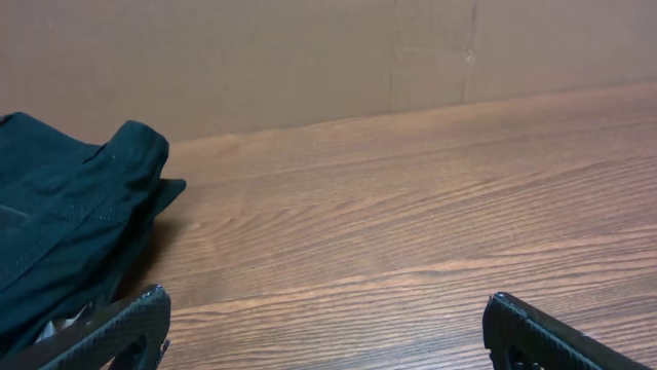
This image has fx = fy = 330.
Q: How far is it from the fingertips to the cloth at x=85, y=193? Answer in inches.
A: 10.0 inches.
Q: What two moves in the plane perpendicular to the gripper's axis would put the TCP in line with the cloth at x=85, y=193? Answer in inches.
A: 7.5 inches left and 1.9 inches down.
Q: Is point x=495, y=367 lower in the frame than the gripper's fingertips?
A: Yes.
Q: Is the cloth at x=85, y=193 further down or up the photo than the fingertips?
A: Up.
